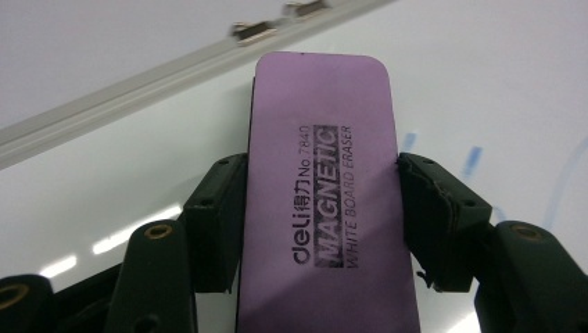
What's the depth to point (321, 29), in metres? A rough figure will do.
Approx. 0.16 metres
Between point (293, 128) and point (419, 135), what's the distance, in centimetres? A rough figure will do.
Approx. 7 centimetres
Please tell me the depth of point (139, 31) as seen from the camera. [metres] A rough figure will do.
Approx. 0.16 metres
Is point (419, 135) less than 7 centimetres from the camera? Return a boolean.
False
